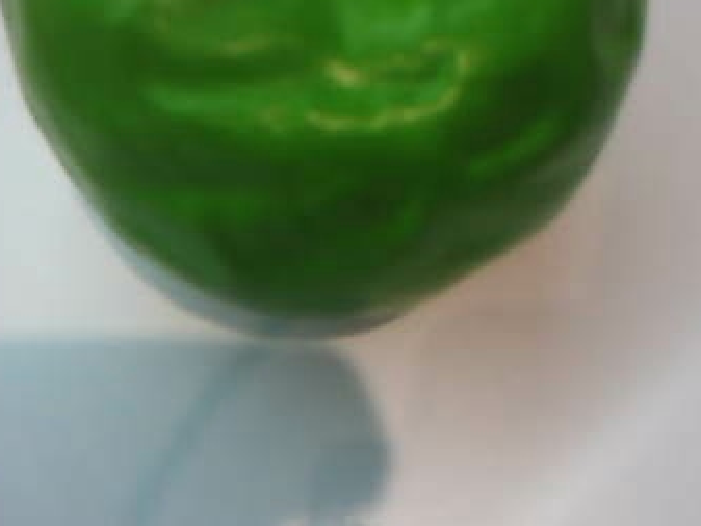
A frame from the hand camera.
In camera coordinates, the surface at (631, 371) has a depth of 15.4 centimetres.
For the surface at (113, 441) versus the surface at (518, 123), closer to the camera is the surface at (518, 123).
Between the surface at (342, 283) and the surface at (604, 327), the one that comes first in depth is the surface at (342, 283).
Measured from the camera, the surface at (689, 21) is 17.3 centimetres away.
